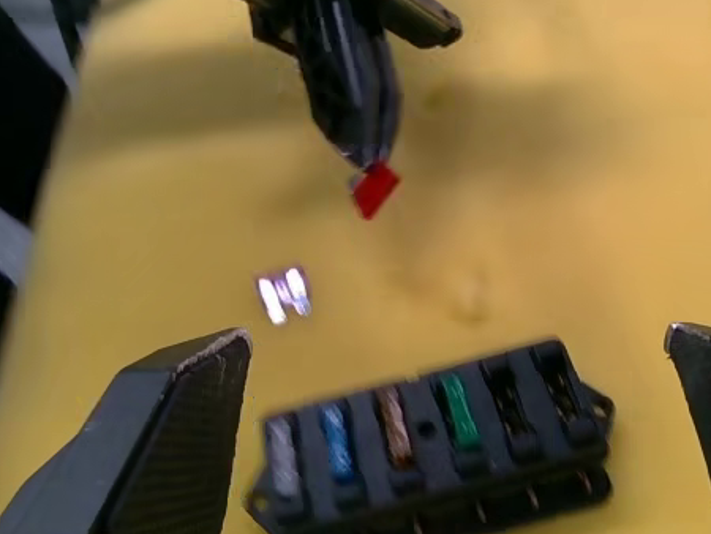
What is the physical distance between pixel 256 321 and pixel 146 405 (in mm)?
159

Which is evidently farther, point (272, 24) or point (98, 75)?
point (98, 75)

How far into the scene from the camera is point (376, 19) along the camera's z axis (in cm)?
23.4

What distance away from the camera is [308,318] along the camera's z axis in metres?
0.226

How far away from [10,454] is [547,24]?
30.1cm

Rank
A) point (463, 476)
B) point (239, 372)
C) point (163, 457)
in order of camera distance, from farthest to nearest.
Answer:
point (463, 476)
point (239, 372)
point (163, 457)

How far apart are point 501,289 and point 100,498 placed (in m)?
0.180

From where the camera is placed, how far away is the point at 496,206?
0.246 m

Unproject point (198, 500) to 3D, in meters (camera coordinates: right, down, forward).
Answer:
(-0.020, 0.030, 0.079)

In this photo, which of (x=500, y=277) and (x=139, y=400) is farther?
(x=500, y=277)

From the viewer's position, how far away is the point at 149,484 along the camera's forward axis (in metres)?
0.066

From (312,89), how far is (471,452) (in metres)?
0.138

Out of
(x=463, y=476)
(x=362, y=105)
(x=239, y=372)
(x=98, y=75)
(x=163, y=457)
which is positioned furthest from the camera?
(x=98, y=75)

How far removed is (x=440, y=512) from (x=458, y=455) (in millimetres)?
18

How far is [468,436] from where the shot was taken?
0.157m

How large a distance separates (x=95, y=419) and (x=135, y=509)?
1.2cm

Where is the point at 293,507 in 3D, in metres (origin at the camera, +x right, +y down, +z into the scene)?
(-0.016, 0.061, 0.155)

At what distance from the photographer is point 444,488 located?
0.506 feet

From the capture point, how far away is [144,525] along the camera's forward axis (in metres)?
0.064

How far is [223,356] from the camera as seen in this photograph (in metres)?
0.093

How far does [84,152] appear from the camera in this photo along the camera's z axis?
306 millimetres

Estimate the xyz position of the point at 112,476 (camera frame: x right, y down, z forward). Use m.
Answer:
(-0.024, 0.021, 0.062)

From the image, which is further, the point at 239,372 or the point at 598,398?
the point at 598,398
